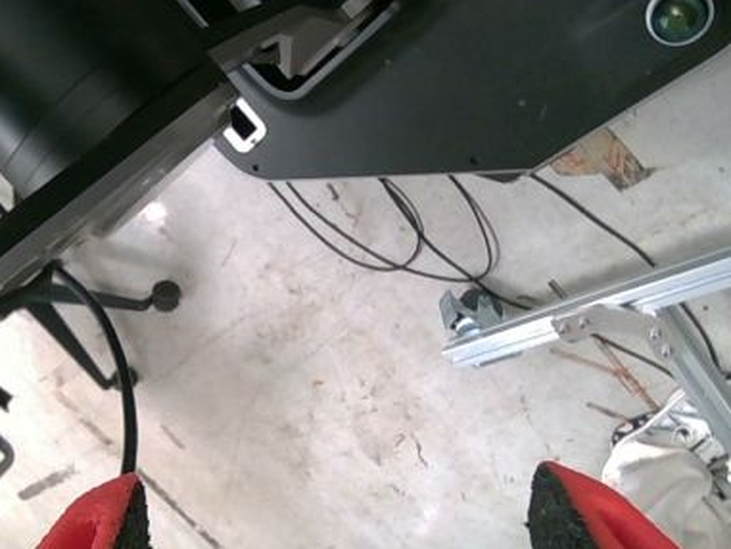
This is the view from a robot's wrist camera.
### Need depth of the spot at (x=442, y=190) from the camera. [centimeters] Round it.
122 cm.

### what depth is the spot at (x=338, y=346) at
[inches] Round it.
60 in.

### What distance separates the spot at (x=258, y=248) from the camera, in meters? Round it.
1.47 m.

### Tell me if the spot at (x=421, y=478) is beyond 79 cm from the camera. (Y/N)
Y.

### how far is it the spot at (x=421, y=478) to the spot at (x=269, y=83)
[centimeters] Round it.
110 cm.

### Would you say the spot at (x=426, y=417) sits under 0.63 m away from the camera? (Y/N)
N.

